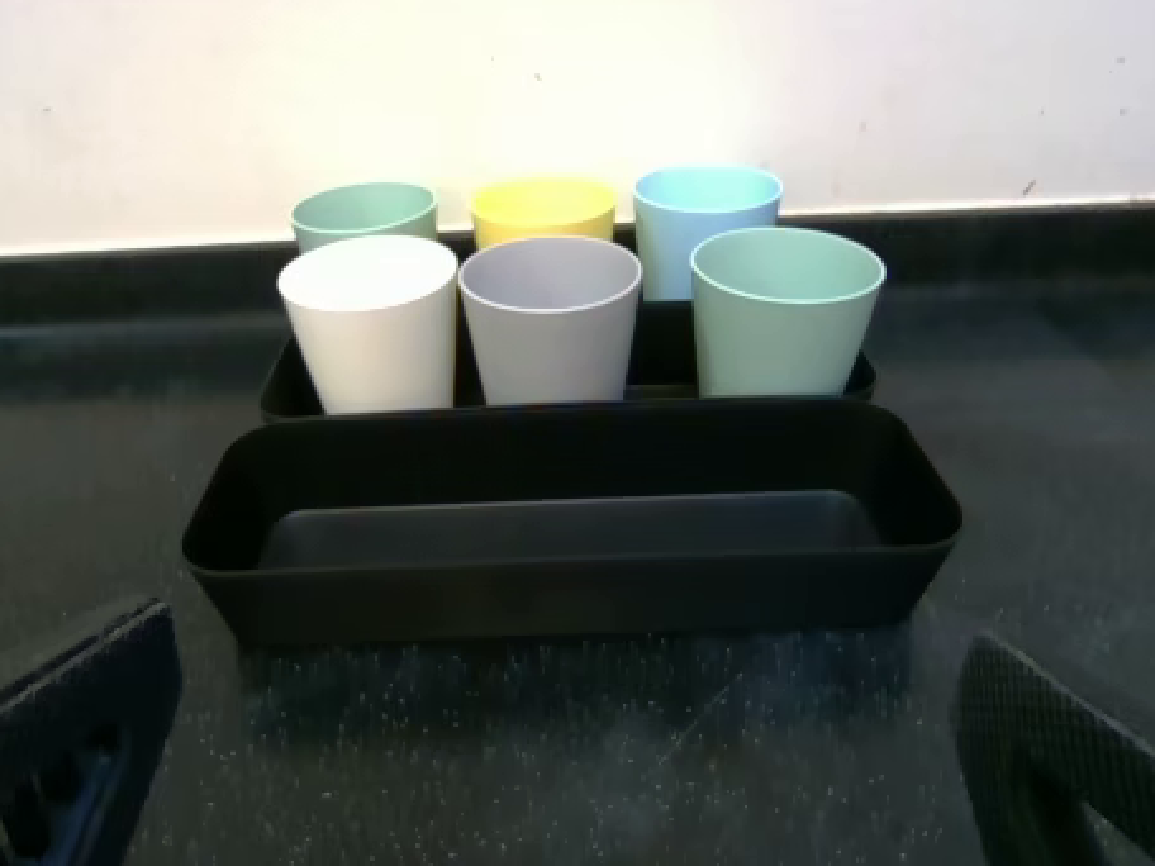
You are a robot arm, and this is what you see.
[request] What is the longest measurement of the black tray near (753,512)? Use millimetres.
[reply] close to 259 mm
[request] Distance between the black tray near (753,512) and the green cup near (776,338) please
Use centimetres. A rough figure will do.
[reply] roughly 7 cm
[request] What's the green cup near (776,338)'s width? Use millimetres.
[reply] About 67 mm.
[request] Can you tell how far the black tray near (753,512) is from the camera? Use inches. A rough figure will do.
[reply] Roughly 13 in from the viewpoint.
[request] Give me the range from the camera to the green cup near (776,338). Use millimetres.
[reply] 317 mm.
